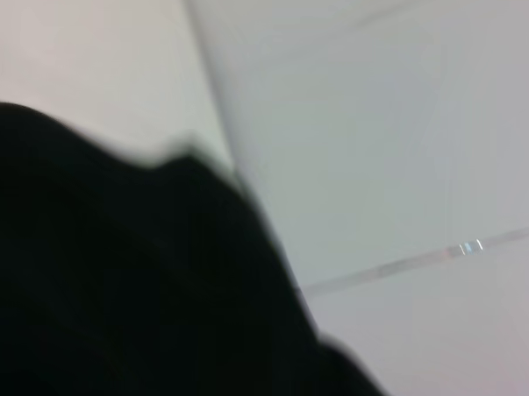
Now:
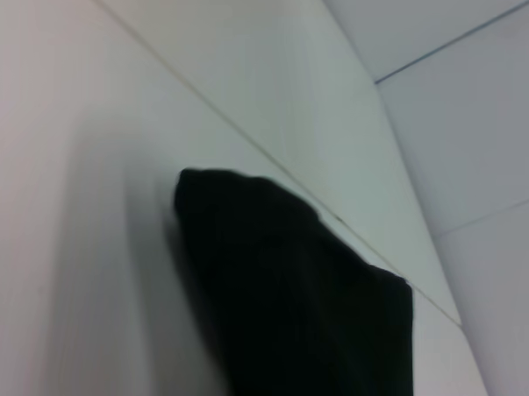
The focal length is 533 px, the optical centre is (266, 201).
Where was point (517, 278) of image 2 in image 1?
[281, 133]
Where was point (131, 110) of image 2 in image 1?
out of view
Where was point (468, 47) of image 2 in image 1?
out of view
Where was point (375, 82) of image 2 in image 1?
out of view
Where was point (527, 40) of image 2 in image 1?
out of view
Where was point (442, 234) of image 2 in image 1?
[210, 84]
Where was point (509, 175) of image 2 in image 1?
[280, 16]
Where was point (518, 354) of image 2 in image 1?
[277, 212]
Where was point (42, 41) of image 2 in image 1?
out of view
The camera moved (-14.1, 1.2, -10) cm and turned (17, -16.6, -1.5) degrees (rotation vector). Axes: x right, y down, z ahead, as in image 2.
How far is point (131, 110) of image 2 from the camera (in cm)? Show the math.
In image 1: out of view, so can't triangulate
Depth ≈ 27.0 cm
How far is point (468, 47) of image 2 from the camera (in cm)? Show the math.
In image 1: out of view, so can't triangulate
Depth ≈ 97.1 cm
